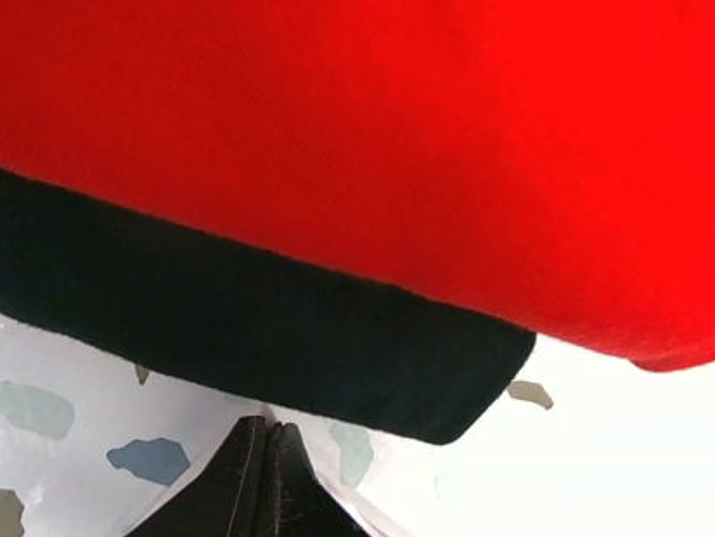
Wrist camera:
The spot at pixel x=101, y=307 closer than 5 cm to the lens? no
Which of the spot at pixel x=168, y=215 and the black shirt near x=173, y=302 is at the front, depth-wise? spot at pixel x=168, y=215
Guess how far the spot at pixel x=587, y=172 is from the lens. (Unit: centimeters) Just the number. 8.9
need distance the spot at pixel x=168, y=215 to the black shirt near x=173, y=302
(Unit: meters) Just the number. 0.025
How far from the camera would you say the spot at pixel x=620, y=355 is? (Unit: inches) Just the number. 4.5
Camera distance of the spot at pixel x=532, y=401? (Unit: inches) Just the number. 7.0
